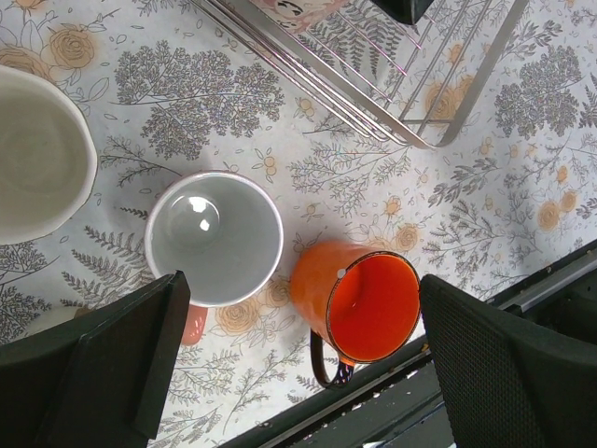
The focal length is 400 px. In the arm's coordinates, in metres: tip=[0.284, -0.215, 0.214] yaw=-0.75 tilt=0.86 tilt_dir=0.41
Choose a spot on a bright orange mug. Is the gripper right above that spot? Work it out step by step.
Bright orange mug: at (355, 285)
Where the gripper would land: (202, 226)
Gap right in the image: about 0.141 m
Gap up in the image: about -0.062 m
Image right, in the arm's axes = (cos(yaw), sin(yaw)) = (cos(-0.75), sin(-0.75)) = (0.732, -0.682)
Image up, in the arm's axes = (-sin(yaw), cos(yaw)) = (0.682, 0.732)
Move = gap right * image right + gap up * image up = 0.141 * (0.732, -0.682) + (-0.062) * (0.682, 0.732) = (0.061, -0.142) m
Goal = tip + move = (0.284, -0.215) + (0.061, -0.142) = (0.345, -0.357) m
Length of the move = sqrt(0.061^2 + (-0.142)^2) = 0.155 m
Lined up (within 0.02 m)? 0.155 >= 0.02, so no
